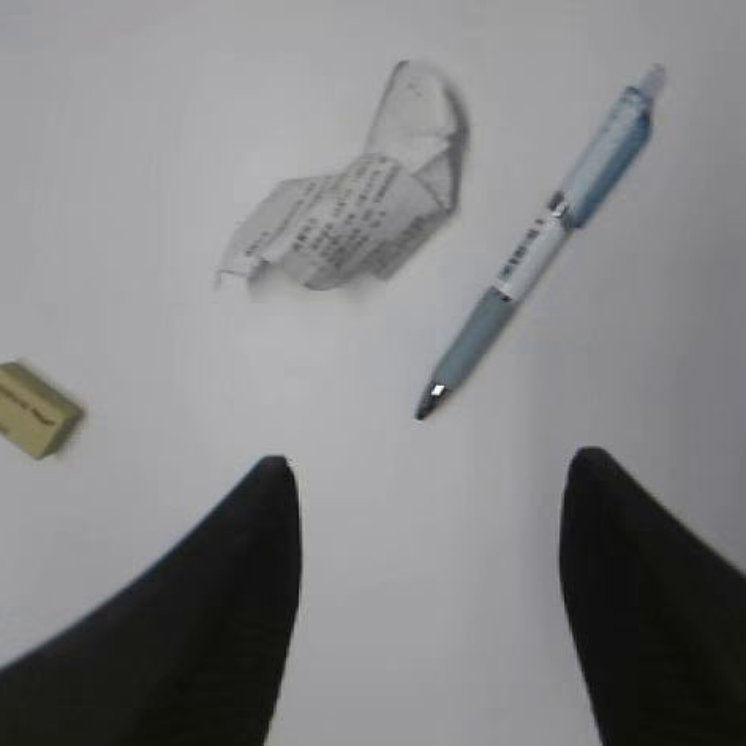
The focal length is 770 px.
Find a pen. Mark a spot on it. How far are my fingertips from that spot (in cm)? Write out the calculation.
Where the fingertips would meet: pixel (431, 513), depth ≈ 12.1 cm
Pen: pixel (617, 143), depth ≈ 25.6 cm
Forward = object depth - fingertip depth = 25.6 - 12.1 = 13.5 cm
Right of the fingertips ≈ 6.0 cm
Down from the fingertips ≈ -9.4 cm
Total distance = sqrt(forward^2 + right^2 + down^2) = sqrt(13.5^2 + 6.0^2 + (-9.4)^2) = 17.5 cm
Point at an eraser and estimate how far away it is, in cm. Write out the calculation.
Location: (13, 399)
Edge pixels: (6, 436), (45, 382)
Span in pixels = sqrt((45 - 6)^2 + (436 - 382)^2) = 67 px
Real span ≈ 2.3 cm
Distance = focal length * real span / span in pixels = 770 * 2.3 / 67 = 26.4 cm
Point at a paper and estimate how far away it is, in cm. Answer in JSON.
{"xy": [332, 228], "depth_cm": 23.5}
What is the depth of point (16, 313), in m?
0.28
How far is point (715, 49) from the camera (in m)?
0.26
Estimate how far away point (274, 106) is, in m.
0.27
